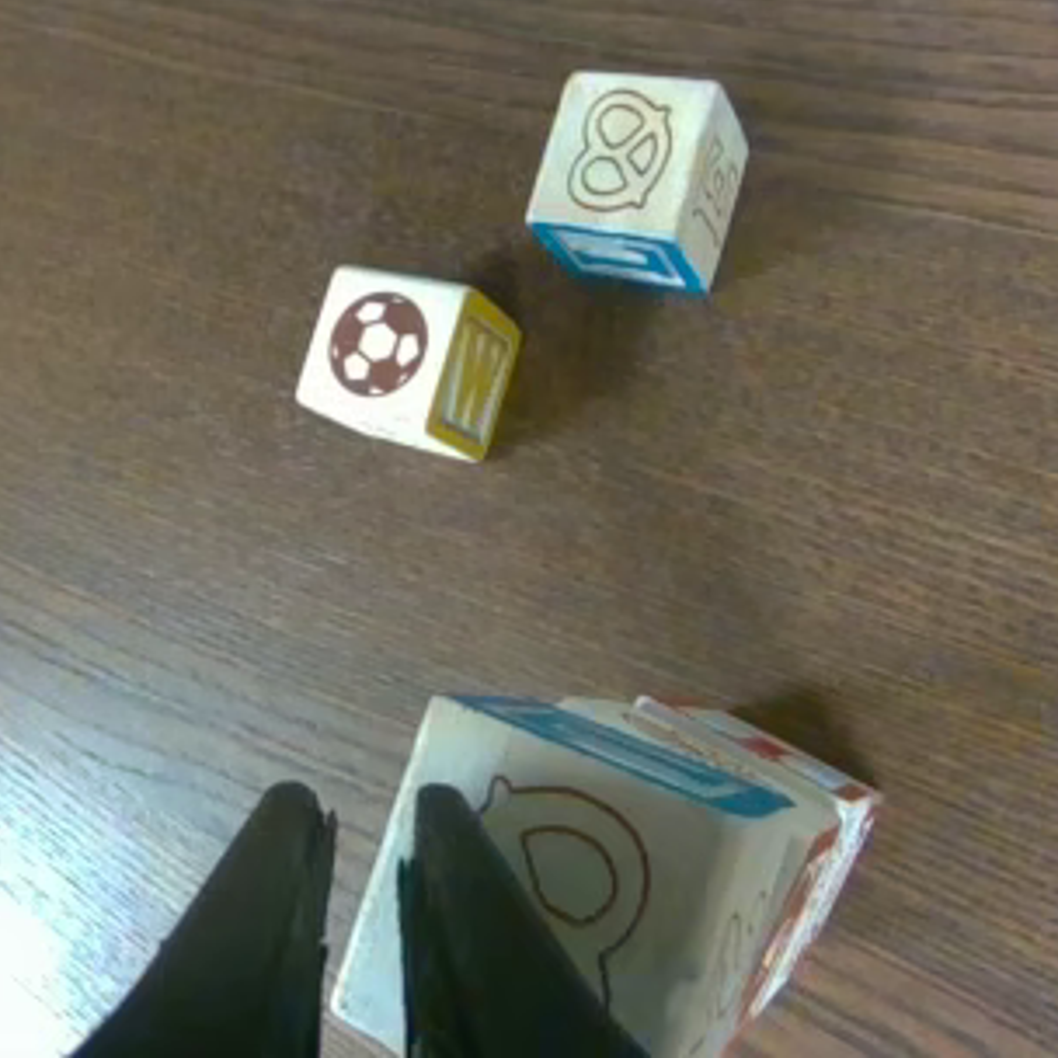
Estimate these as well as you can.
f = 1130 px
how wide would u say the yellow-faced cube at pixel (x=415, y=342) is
4.1 centimetres or so.
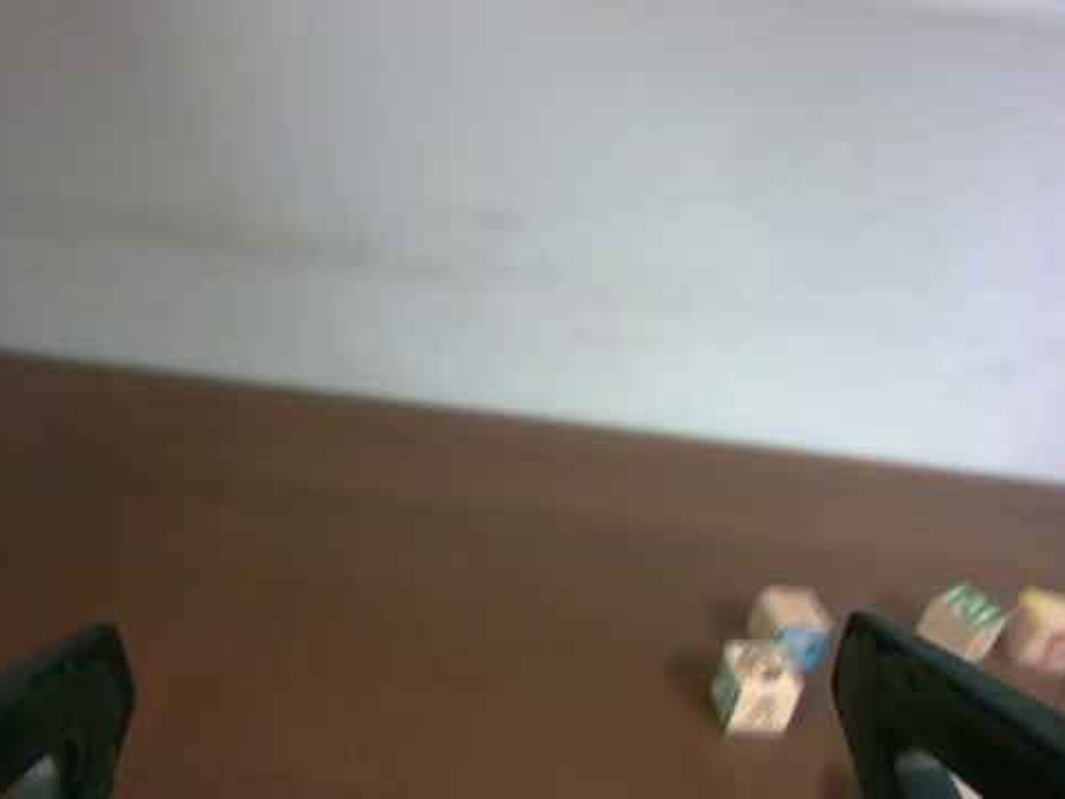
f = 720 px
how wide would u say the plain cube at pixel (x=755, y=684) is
4.2 centimetres or so.
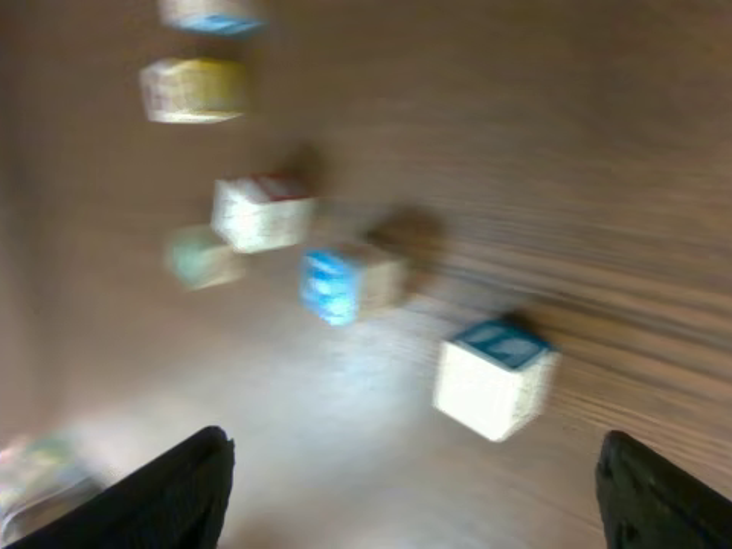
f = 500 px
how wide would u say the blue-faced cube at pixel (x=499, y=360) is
4.5 centimetres or so.
